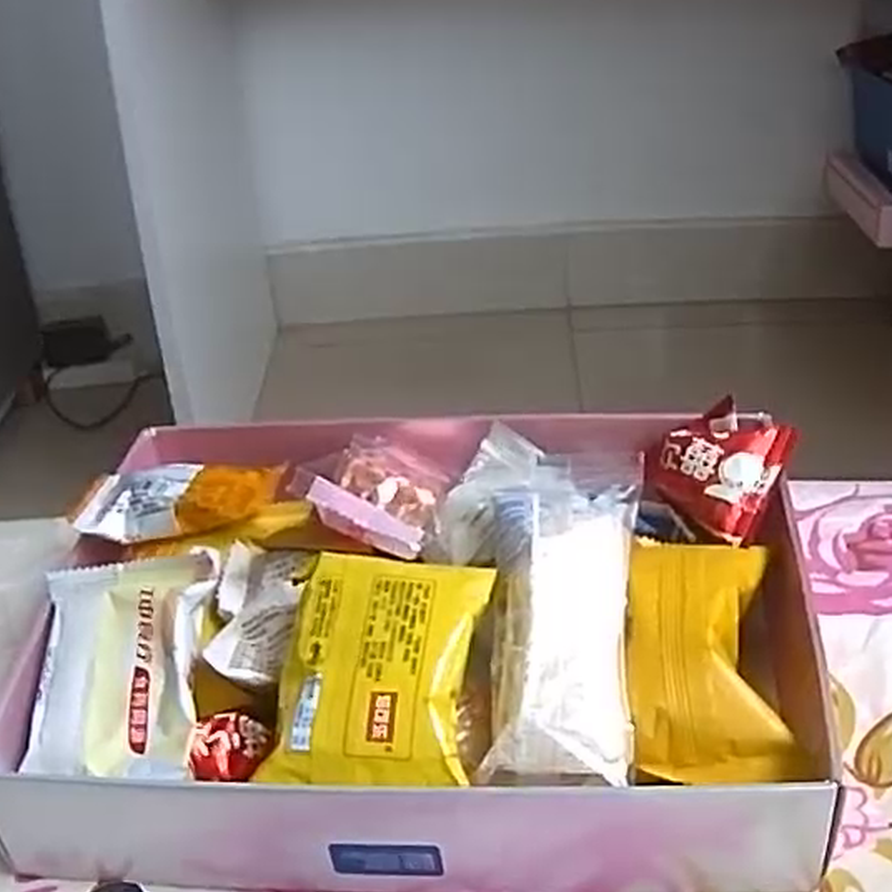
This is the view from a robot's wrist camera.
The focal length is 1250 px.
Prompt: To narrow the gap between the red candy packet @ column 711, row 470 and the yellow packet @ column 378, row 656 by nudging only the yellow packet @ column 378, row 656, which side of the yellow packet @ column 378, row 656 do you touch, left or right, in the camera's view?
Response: left

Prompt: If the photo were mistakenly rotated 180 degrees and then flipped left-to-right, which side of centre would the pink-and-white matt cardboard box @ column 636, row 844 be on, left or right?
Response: right

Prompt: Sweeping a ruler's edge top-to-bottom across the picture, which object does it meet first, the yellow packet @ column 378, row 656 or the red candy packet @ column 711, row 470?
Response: the red candy packet

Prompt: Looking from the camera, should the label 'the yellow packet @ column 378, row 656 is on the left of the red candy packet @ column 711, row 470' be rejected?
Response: no

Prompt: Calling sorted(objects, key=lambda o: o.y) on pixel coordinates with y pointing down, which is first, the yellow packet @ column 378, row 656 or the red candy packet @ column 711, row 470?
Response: the red candy packet

